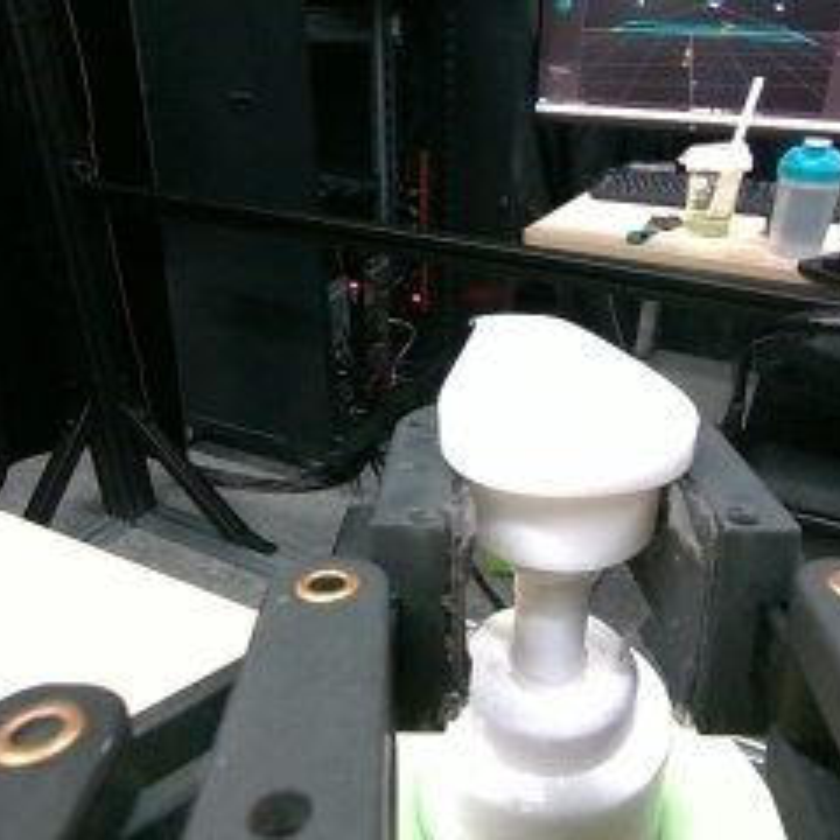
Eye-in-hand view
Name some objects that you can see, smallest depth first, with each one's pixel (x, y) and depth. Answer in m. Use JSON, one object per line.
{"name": "clear plastic cup", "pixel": [715, 173], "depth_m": 1.134}
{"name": "black computer keyboard", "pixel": [617, 183], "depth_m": 1.419}
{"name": "black server cabinet", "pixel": [229, 113], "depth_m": 1.480}

